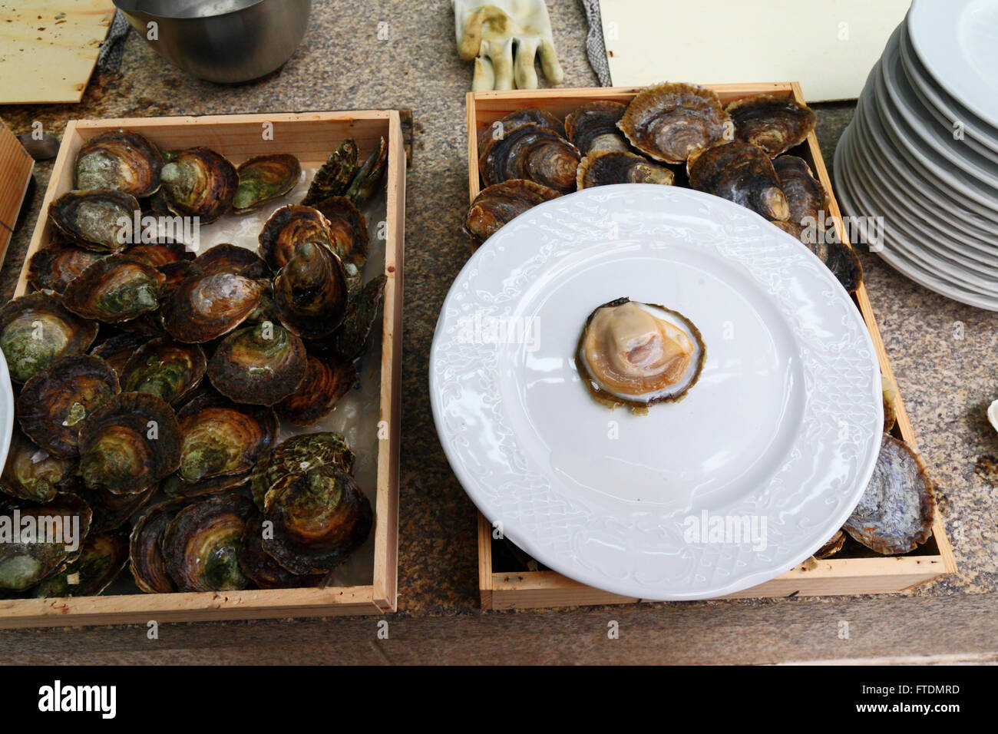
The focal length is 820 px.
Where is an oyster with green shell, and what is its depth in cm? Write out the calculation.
Pixel: (208, 544)
Endpoints: (190, 590), (226, 494)
Apparent size = sqrt((226 - 190)^2 + (590 - 494)^2) = 103 px
Physical size: about 6.9 cm
Depth = focal length * physical size / apparent size = 820 * 6.9 / 103 = 54.9 cm
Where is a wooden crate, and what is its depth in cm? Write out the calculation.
Pixel: (791, 581)
Endpoints: (559, 90), (782, 593)
Apparent size = sqrt((782 - 559)^2 + (593 - 90)^2) = 550 px
Physical size: about 36.8 cm
Depth = focal length * physical size / apparent size = 820 * 36.8 / 550 = 54.9 cm
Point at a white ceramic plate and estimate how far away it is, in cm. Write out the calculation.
Pixel: (678, 452)
Endpoints: (438, 321), (869, 468)
Apparent size = sqrt((869 - 438)^2 + (468 - 321)^2) = 455 px
Physical size: about 28.4 cm
Depth = focal length * physical size / apparent size = 820 * 28.4 / 455 = 51.2 cm
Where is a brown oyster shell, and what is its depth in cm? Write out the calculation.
Pixel: (894, 502)
Endpoints: (884, 554), (907, 444)
Apparent size = sqrt((907 - 884)^2 + (554 - 444)^2) = 112 px
Physical size: about 7.6 cm
Depth = focal length * physical size / apparent size = 820 * 7.6 / 112 = 55.6 cm
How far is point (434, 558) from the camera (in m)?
0.61
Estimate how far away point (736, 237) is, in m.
0.56
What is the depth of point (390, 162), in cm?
68.3
